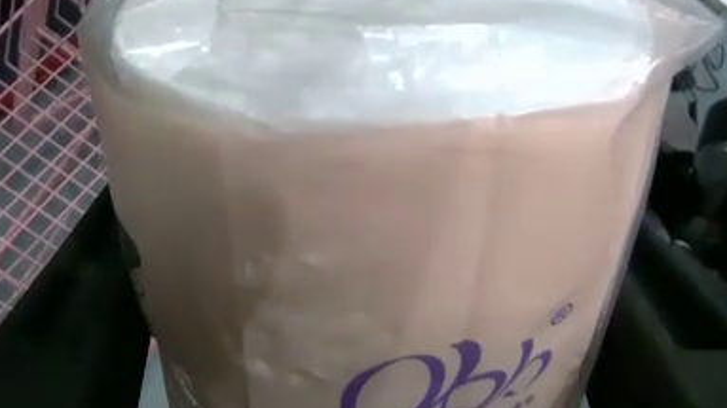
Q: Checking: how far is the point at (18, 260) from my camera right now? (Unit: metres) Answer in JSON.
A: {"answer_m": 1.154}
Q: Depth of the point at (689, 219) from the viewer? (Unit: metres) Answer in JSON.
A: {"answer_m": 1.656}
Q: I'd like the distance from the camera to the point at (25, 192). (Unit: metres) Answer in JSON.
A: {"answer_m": 1.175}
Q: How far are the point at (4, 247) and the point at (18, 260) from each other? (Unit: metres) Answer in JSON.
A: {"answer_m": 0.037}
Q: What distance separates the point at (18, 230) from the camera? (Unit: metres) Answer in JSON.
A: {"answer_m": 1.151}
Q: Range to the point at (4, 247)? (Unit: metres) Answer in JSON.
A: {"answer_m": 1.151}
